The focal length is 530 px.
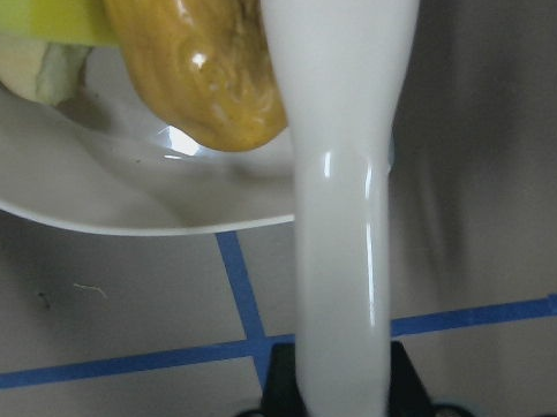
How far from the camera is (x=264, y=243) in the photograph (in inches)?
9.61

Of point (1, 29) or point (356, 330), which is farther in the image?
point (1, 29)

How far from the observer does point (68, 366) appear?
11.29 inches

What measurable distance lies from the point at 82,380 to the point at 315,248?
0.684 feet

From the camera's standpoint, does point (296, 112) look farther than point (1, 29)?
No

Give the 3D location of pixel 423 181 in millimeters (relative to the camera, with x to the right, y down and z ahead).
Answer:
(61, -11, 223)

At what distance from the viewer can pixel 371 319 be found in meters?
0.134

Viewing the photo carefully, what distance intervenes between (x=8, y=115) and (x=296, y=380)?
0.503 feet

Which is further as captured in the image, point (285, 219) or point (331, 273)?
point (285, 219)

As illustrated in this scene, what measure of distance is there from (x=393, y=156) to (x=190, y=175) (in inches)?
3.37

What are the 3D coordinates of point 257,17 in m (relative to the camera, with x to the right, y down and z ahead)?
(-0.006, -0.054, 0.149)

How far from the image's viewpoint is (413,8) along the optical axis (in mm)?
129

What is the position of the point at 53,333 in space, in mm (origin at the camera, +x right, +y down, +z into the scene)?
(-114, 63, 279)

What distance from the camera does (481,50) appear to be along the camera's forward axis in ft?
0.655

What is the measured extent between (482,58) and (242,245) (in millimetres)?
130

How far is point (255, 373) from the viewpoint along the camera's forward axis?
0.895 ft

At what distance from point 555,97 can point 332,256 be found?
0.131m

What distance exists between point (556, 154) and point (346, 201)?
0.127m

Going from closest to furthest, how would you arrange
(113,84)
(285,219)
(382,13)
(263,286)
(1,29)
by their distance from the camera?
(382,13) → (1,29) → (285,219) → (113,84) → (263,286)

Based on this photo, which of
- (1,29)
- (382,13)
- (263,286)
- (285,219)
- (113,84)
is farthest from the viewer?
(263,286)

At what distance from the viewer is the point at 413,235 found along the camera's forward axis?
9.17 inches

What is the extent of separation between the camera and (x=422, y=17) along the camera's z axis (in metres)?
0.198

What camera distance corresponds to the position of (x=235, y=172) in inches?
8.78
